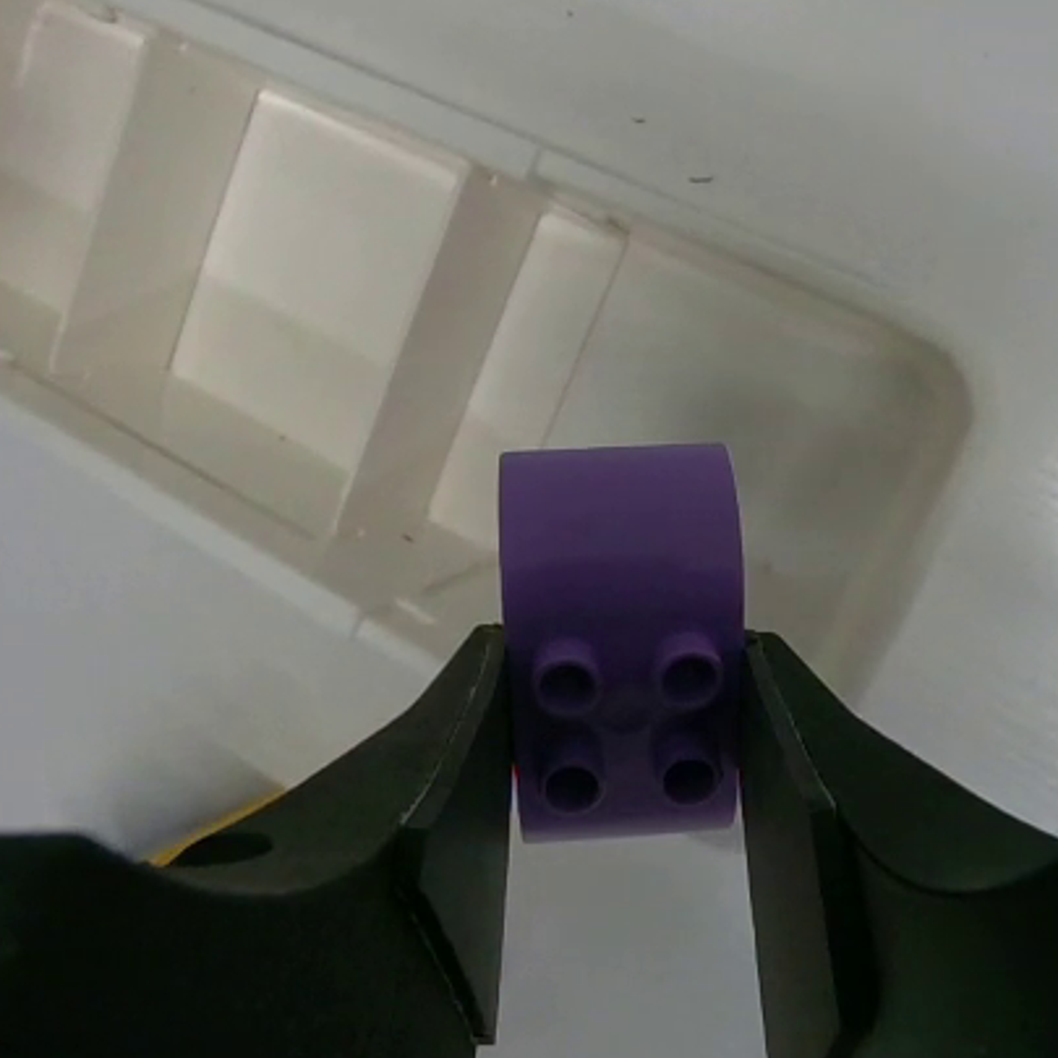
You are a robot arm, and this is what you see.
**Question:** how big is the purple lego lengthwise
**Answer:** 2.1 in

**Question:** Hey, how wide's the purple lego?
**Answer:** 1.2 in

**Question:** Estimate the distance from the camera to the purple lego.
**Answer:** 5.2 in

